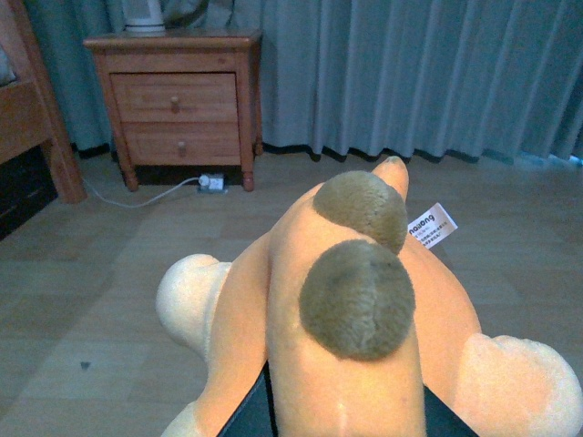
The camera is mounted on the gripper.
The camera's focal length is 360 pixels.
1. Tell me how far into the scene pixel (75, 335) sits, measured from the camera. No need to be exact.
751 mm
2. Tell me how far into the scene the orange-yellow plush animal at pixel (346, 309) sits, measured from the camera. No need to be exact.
61 mm
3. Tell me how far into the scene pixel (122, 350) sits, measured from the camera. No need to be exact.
717 mm
